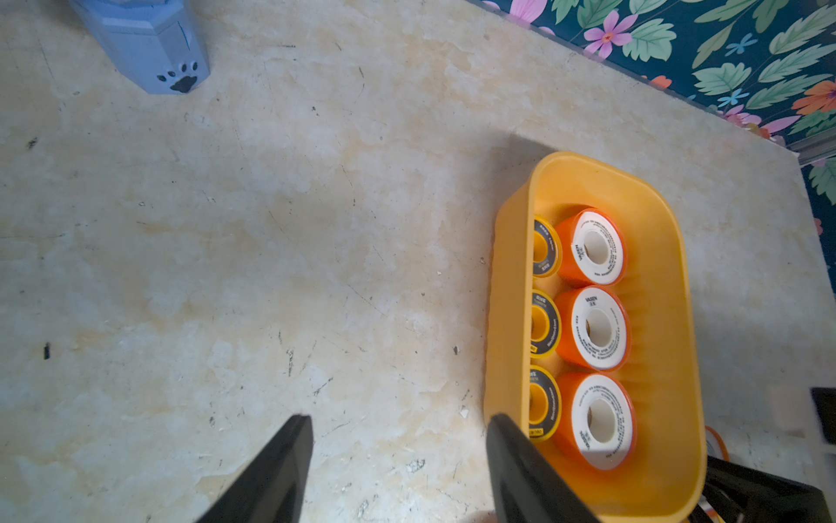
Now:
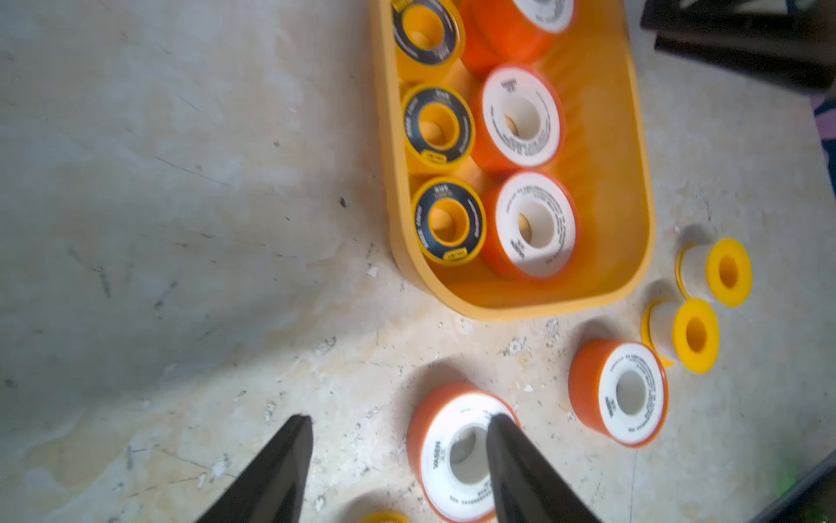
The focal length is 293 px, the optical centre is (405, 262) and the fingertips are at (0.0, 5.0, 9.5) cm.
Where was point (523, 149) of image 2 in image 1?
[596, 353]
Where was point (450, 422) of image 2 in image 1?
out of view
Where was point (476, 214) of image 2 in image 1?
[555, 401]
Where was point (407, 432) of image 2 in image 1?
out of view
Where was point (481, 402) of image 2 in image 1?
out of view
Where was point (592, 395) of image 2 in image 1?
out of view
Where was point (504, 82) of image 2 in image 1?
[588, 297]
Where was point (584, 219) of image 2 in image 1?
[640, 424]
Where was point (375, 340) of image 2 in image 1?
[452, 474]
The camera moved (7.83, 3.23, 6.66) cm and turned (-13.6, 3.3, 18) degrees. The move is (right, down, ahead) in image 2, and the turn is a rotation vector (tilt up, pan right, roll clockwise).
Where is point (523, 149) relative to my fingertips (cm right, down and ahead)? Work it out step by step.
In image 1: (596, 353)
Lens distortion: small, but non-square pixels can throw off triangulation
Depth by eye ≈ 20.1 cm
Right of the camera ≈ 8.1 cm
Down from the camera ≈ -7.3 cm
Offset = (right, down, depth) − fingertips = (8.1, -7.3, 20.1) − (0.0, 5.0, 9.5) = (8.1, -12.3, 10.6) cm
Between the fingers? no
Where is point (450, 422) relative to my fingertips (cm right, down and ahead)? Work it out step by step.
In image 1: out of view, so can't triangulate
Depth by eye ≈ 17.2 cm
Right of the camera ≈ 2.7 cm
Down from the camera ≈ 8.8 cm
Offset = (right, down, depth) − fingertips = (2.7, 8.8, 17.2) − (0.0, 5.0, 9.5) = (2.7, 3.8, 7.7) cm
Between the fingers? no
